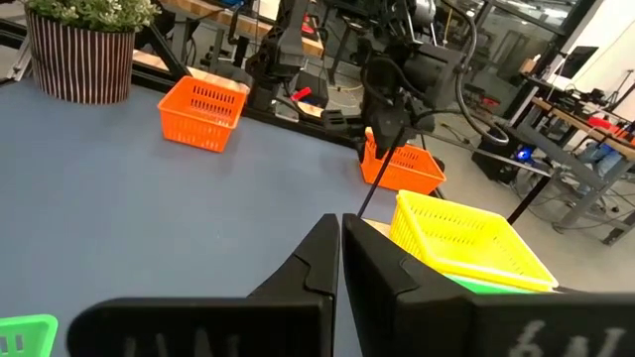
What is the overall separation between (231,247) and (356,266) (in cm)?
30.4

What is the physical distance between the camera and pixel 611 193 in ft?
10.336

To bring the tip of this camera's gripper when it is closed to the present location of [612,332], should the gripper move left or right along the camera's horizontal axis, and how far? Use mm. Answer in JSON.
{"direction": "right", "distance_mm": 23}

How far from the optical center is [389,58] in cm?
41.4

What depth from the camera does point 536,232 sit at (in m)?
2.607

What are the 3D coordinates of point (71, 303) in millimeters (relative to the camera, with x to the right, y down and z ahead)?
(-197, 102, 259)

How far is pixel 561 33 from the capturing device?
3991 mm

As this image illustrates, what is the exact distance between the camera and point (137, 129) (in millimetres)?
493

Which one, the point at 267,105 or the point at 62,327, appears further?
the point at 267,105

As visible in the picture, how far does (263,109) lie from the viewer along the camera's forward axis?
662 mm

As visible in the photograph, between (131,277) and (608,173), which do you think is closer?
(131,277)

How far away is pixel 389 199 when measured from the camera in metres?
0.572

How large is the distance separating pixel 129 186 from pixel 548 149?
12.834 ft

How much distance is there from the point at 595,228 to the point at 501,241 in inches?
143.71

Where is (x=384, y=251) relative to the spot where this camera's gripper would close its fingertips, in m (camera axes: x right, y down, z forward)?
(0.006, -0.001, -0.032)

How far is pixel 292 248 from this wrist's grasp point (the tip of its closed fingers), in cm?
29.7

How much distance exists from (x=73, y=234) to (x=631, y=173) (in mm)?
4048

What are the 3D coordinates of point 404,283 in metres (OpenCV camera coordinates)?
(0.018, 0.020, 0.063)

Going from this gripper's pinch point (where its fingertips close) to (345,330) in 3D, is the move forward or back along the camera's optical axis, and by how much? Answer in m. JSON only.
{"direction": "forward", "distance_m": 0.215}

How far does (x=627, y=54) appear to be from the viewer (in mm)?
3611

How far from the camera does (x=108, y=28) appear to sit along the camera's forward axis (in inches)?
17.89

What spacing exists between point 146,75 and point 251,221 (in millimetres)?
418

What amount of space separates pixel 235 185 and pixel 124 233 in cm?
16.0

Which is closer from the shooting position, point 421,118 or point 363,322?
point 363,322

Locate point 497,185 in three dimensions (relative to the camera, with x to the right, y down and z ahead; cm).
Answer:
(184.9, 7.5, 324.5)

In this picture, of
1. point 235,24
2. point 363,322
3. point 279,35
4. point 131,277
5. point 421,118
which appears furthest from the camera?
point 235,24

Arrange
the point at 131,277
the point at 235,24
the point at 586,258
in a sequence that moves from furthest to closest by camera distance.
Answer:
the point at 586,258
the point at 235,24
the point at 131,277
